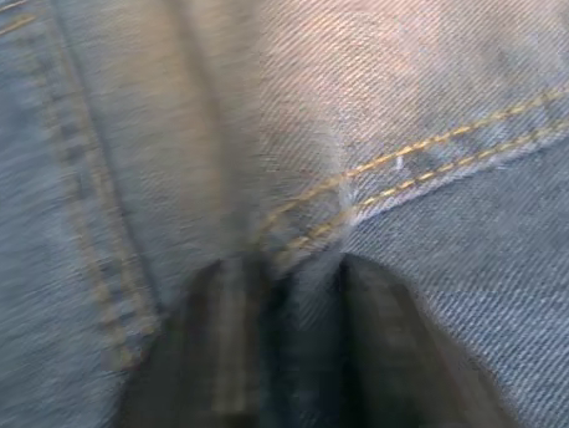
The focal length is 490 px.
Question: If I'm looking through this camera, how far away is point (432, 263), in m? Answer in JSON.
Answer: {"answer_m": 0.099}

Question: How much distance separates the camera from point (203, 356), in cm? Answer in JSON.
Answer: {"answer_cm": 6.7}

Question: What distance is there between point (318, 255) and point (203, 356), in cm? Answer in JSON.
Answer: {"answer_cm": 3.1}

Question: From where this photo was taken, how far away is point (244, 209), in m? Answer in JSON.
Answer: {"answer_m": 0.097}

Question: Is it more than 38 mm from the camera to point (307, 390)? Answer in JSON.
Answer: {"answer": true}

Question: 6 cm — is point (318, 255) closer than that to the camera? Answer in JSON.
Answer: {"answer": false}

